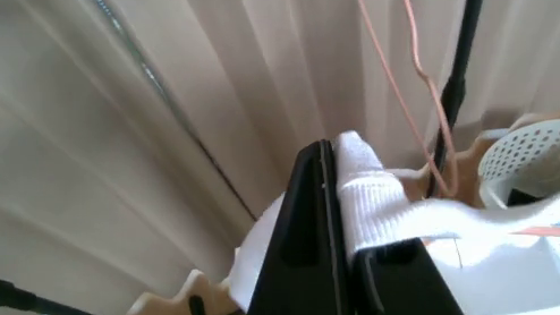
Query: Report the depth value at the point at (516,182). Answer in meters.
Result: 1.192 m.
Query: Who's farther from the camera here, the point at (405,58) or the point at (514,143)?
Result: The point at (514,143).
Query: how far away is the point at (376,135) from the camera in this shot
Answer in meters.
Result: 1.046 m.
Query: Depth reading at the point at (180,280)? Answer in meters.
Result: 1.315 m.
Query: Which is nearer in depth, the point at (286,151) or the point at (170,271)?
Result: The point at (286,151).
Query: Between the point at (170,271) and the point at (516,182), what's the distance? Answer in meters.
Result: 1.210 m.
